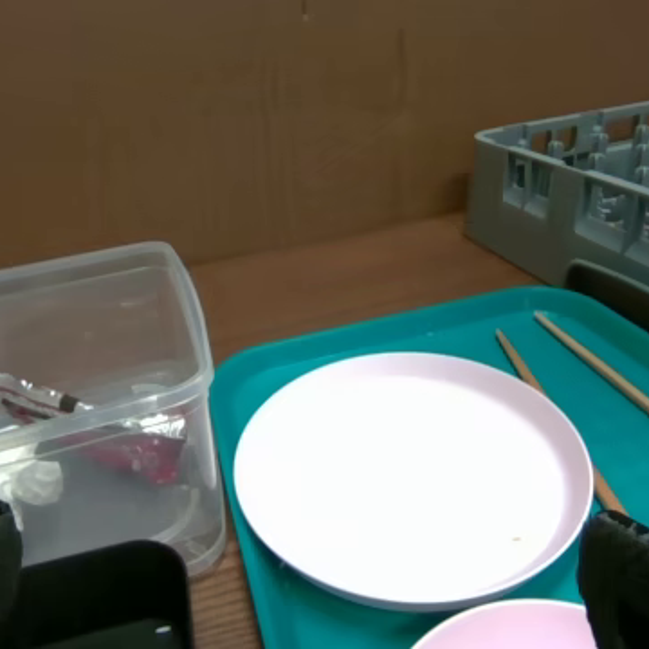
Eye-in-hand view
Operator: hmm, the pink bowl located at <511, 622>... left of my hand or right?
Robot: right
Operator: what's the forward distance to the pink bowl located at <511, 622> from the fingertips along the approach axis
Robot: 6.6 cm
